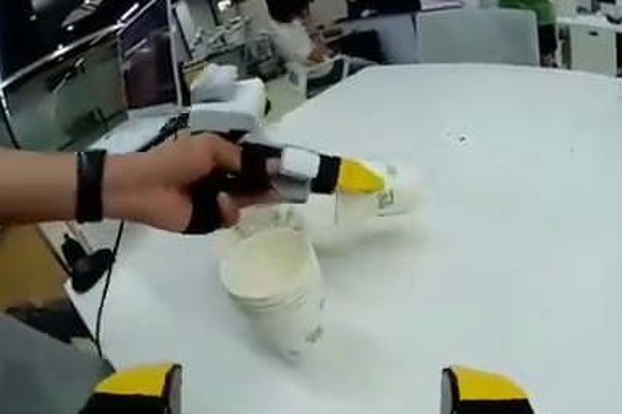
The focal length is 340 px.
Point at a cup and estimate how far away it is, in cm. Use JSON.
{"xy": [272, 270], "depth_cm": 27.0}
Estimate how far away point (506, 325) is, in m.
0.255
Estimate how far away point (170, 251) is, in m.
0.507
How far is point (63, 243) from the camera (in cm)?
180.8
